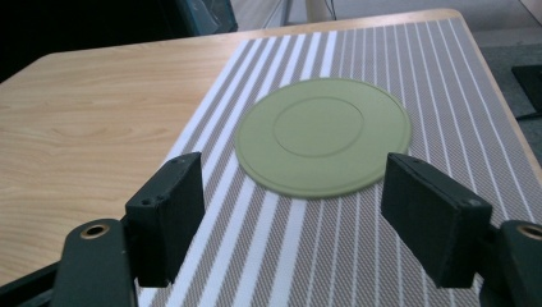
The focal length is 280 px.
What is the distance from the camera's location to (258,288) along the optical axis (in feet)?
0.577

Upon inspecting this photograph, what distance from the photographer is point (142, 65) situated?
18.23 inches

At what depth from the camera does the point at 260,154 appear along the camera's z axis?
25.2 cm

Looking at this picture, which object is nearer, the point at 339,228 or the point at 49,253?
the point at 339,228

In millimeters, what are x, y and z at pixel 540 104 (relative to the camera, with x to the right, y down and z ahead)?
(1037, -188, 1064)

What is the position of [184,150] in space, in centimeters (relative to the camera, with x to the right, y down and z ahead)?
(-8.8, -0.3, 28.5)

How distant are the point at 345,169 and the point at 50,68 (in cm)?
62.7

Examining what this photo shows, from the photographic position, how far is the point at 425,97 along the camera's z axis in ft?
0.867

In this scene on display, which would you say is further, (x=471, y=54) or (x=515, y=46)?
(x=515, y=46)

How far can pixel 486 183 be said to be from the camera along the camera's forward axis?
19.2 cm

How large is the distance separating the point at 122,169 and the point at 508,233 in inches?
12.04

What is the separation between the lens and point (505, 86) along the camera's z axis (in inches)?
47.56

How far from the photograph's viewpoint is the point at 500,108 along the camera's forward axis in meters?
0.235

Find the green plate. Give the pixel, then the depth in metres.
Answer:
(324,136), 0.250 metres

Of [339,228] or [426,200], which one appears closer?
[426,200]

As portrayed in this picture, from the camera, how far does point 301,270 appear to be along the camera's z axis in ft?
0.585

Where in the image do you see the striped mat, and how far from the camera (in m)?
(332,255), 0.180 m

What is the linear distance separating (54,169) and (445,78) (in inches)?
17.02

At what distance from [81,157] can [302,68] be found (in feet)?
0.924
